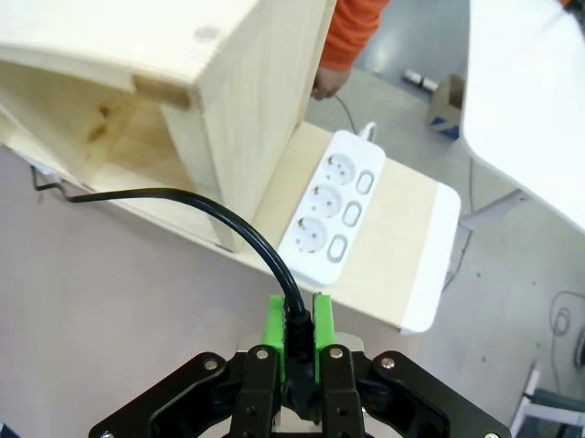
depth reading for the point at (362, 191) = 36 centimeters
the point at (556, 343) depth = 136 centimeters
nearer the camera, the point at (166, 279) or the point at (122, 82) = the point at (122, 82)
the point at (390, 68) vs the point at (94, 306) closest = the point at (94, 306)
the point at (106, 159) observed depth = 35 centimeters
